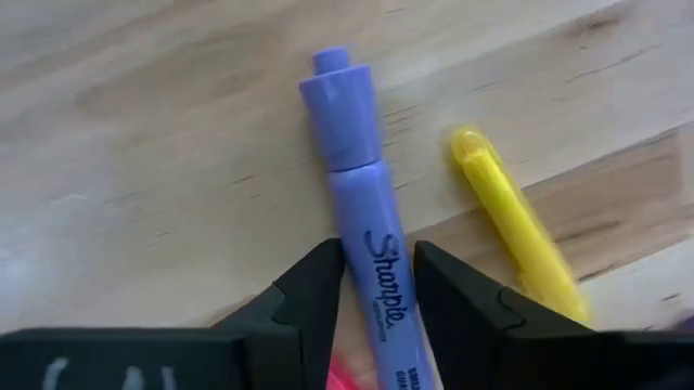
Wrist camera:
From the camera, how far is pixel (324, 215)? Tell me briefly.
Roughly 100mm.
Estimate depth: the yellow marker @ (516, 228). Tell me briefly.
It's about 101mm away.
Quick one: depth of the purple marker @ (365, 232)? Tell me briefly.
Around 92mm.
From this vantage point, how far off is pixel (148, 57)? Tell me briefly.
I'd say 83mm.
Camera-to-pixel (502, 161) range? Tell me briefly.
Looks like 101mm.
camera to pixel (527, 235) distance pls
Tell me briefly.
Roughly 102mm.
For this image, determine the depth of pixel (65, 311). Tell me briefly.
Maybe 99mm.
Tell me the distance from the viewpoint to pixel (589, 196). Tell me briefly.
Depth: 109mm.
